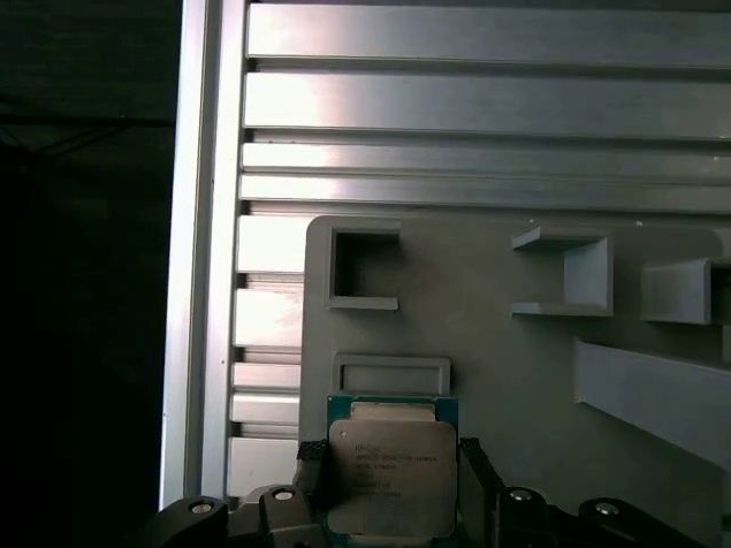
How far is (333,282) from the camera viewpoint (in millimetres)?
202

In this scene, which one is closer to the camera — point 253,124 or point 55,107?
point 253,124

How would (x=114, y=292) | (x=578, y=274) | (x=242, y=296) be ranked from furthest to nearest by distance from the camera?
1. (x=114, y=292)
2. (x=242, y=296)
3. (x=578, y=274)

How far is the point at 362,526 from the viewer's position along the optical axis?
0.489 ft

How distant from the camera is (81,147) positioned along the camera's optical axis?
1.108 m

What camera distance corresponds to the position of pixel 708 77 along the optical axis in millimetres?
249

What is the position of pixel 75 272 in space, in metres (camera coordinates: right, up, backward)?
(-0.706, 0.004, -1.099)

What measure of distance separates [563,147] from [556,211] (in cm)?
3.5

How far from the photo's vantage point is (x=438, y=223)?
0.241m

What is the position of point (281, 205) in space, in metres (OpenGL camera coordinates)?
(-0.046, 0.038, -0.251)

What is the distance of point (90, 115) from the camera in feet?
3.676

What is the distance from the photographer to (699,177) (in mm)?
245

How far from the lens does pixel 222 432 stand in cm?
24.3

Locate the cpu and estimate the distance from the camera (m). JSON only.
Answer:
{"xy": [394, 472], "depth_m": 0.150}

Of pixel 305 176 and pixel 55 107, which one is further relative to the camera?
pixel 55 107

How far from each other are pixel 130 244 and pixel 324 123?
1011mm

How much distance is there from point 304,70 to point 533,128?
5.13 inches

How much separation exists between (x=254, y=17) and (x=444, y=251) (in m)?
0.168
